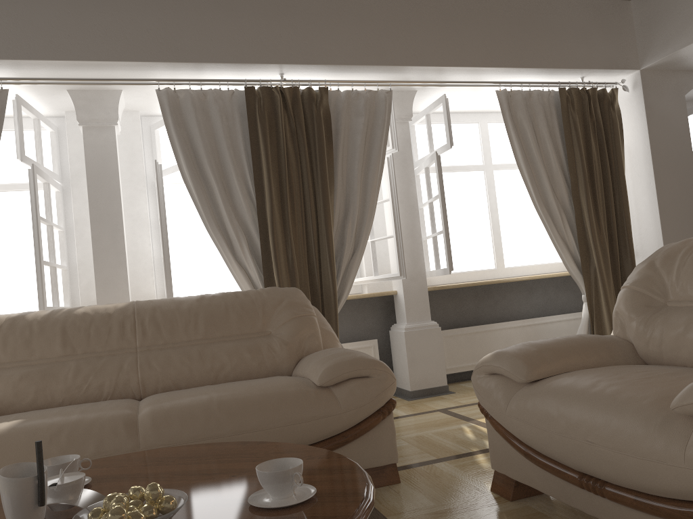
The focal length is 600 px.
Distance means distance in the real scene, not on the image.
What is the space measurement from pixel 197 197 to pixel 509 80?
2.52m

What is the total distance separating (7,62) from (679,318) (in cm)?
355

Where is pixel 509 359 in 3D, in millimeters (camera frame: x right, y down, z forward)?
(591, 364, 2171)

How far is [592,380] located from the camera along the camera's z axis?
1871mm

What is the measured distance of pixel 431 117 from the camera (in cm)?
520

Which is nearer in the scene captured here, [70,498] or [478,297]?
[70,498]

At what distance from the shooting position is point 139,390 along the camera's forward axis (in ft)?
8.98

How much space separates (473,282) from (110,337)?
303 cm

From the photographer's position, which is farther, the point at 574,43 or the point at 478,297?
the point at 478,297

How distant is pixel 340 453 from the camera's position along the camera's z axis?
249 cm

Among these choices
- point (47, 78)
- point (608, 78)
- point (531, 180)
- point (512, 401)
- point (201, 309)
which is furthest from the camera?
point (608, 78)

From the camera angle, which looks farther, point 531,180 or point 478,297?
point 478,297

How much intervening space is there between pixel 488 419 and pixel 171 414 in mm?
1212

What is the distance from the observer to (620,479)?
1.62 meters

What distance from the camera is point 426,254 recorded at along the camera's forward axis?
198 inches

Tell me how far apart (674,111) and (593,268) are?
1.46 meters

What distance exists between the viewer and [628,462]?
157cm

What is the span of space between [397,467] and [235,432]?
85 cm

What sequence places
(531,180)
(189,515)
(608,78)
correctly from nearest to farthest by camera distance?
(189,515) < (531,180) < (608,78)

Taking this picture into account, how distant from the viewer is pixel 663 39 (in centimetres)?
441

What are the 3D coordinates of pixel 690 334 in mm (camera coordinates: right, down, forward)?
(1138, 247, 1985)

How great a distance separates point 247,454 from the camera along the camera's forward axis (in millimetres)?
1731

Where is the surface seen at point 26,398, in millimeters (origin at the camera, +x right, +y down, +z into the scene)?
(-1379, 600, 2589)
